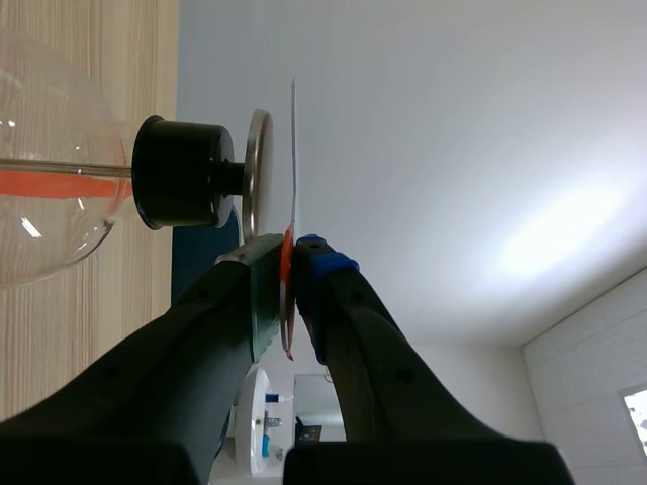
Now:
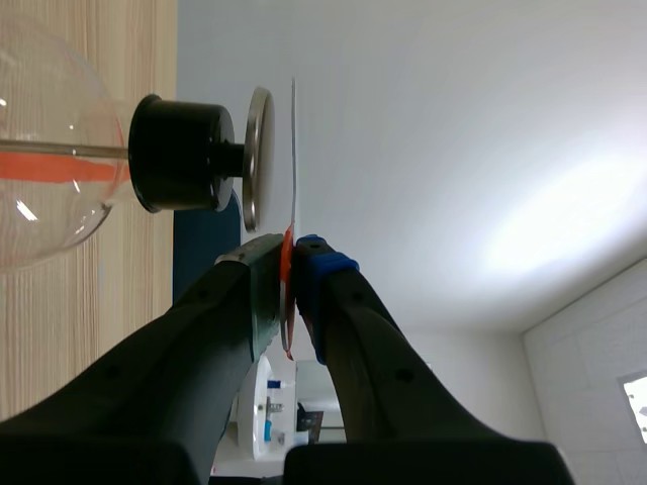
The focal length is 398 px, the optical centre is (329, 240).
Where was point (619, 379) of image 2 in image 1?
[619, 392]
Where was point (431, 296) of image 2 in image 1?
[430, 308]
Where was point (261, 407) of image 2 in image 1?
[259, 422]
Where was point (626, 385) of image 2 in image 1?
[626, 398]
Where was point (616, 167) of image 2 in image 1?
[612, 179]
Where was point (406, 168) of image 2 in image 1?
[404, 181]
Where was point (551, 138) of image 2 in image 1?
[547, 152]
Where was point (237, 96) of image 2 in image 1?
[236, 110]
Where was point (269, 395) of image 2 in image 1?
[267, 409]
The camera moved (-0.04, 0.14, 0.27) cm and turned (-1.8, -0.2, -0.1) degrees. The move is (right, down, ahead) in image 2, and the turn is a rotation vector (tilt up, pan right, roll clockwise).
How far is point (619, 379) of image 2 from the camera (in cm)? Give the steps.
In image 1: (619, 392)
Lens distortion: small
Without the rotation = (619, 392) rotated by (1.8, 0.2, 0.1) degrees = (618, 379)
Shift in x = 618 - 619 = -1 px, too small to triangulate
Estimated depth: about 195.9 cm
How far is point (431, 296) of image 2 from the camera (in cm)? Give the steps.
In image 1: (430, 308)
Lens distortion: small
Without the rotation = (430, 308) rotated by (1.8, 0.2, 0.1) degrees = (431, 295)
Shift in y = 295 - 296 = -1 px, too small to triangulate
Estimated depth: about 230.1 cm
